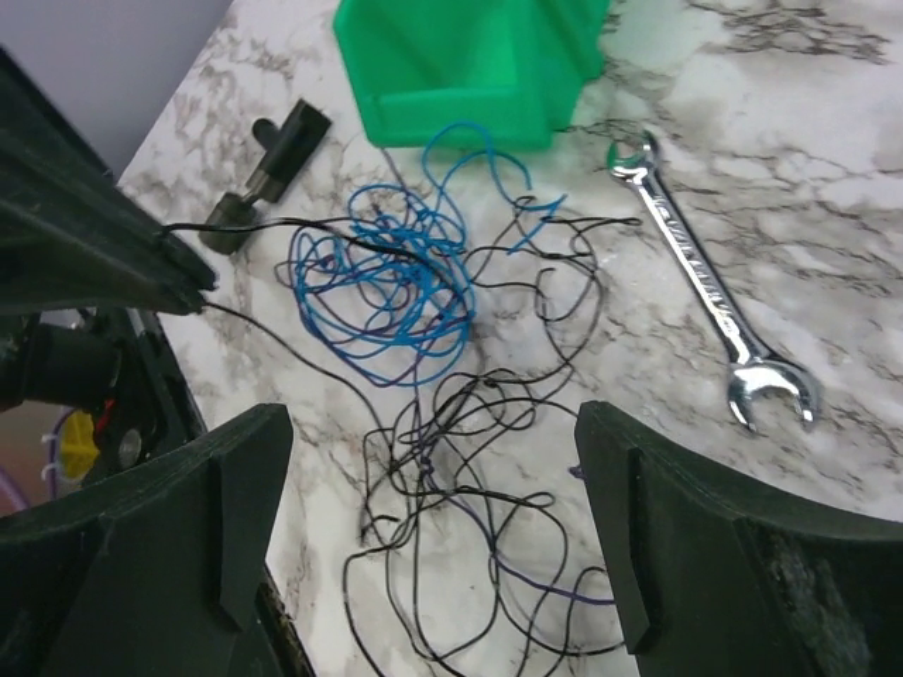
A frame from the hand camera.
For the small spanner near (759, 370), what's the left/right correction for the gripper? 119 mm to the right, approximately.
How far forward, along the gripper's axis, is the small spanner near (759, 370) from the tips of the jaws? Estimated 41 mm.
